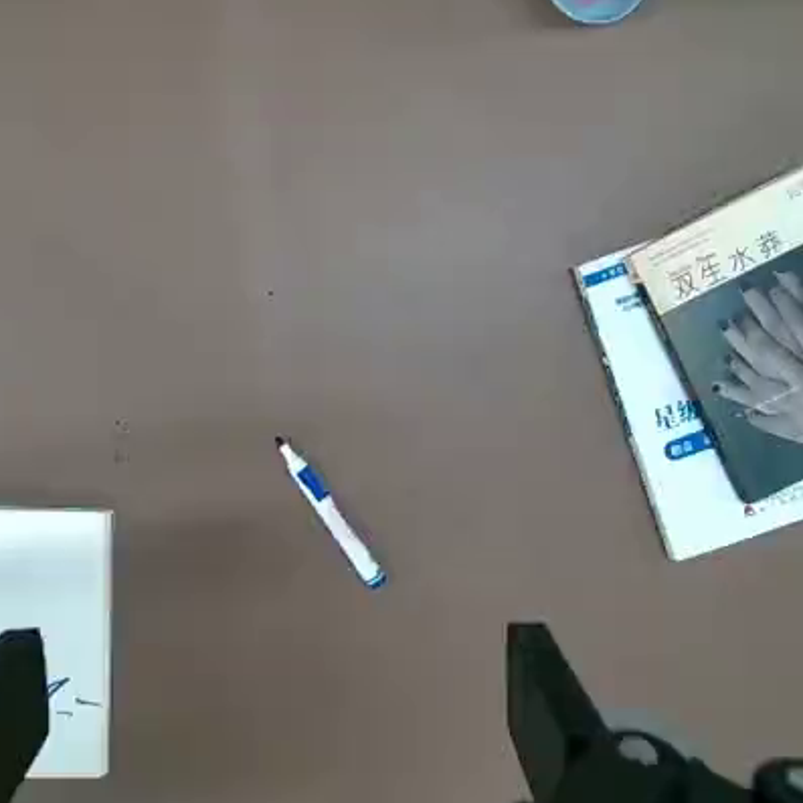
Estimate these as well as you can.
> Advance the TCP 1000 mm along its approach direction: would it remain short of the marker near <312, 484>? (Y/N)
N
